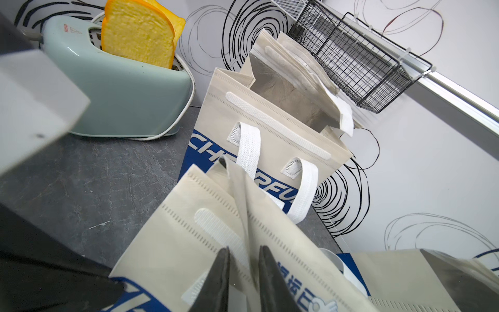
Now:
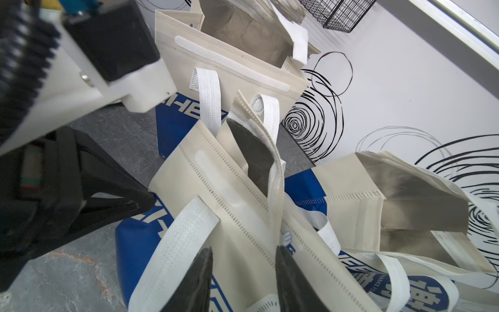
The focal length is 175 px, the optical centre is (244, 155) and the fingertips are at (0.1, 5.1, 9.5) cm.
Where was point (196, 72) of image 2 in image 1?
[240, 127]
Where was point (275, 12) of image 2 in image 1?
[322, 86]
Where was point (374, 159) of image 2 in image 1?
[449, 265]
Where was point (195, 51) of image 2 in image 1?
[242, 107]
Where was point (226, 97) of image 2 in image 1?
[262, 155]
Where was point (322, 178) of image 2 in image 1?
[367, 271]
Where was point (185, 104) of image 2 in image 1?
[217, 154]
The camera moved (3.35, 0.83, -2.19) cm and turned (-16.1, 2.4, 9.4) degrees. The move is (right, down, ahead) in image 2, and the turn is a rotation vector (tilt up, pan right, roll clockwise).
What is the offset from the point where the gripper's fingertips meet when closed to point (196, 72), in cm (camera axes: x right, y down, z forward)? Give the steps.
Match in image 1: (240, 127)
Lens distortion: small
With the camera's turn undone = (240, 127) rotated by (16.1, -2.4, -9.4) degrees = (223, 75)
Disparity in x = 223 - 196 = 27 px
Pixels from centre = 223 - 244 = -21 px
Depth = (focal length · move right - pixels from centre · move ahead) / disparity = (175 · 3.35 - (-21) · (-2.19)) / 27 = (586.25 - 45.99) / 27 = 540.26 / 27 = 20.0 cm
Right of the camera ≈ -5.4 cm
Down from the camera ≈ -8.8 cm
Offset = (right, down, depth) - fingertips = (-5.4, -8.8, 20.0) - (0.1, 5.1, 9.5) = (-5.5, -13.9, 10.5) cm
Would closing now pinch that exact spot? no
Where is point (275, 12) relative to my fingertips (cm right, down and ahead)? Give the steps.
Match in image 1: (322, 86)
Lens distortion: small
With the camera's turn undone = (322, 86) rotated by (16.1, -2.4, -9.4) degrees = (308, 8)
Disparity in x = 308 - 275 = 33 px
Pixels from centre = 308 - 244 = 64 px
Depth = (focal length · move right - pixels from centre · move ahead) / disparity = (175 · 3.35 - 64 · (-2.19)) / 33 = (586.25 - (-140.16)) / 33 = 726.41 / 33 = 22.0 cm
Right of the camera ≈ 4.0 cm
Down from the camera ≈ -16.8 cm
Offset = (right, down, depth) - fingertips = (4.0, -16.8, 22.0) - (0.1, 5.1, 9.5) = (3.9, -21.9, 12.5) cm
Would closing now pinch that exact spot? no
